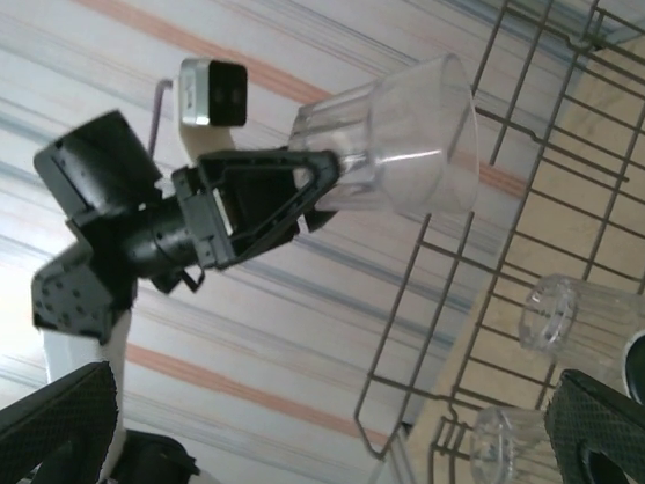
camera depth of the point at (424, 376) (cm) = 84
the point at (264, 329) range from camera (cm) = 81
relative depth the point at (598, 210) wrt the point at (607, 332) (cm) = 21
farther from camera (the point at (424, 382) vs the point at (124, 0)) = point at (424, 382)
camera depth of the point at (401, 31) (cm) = 72
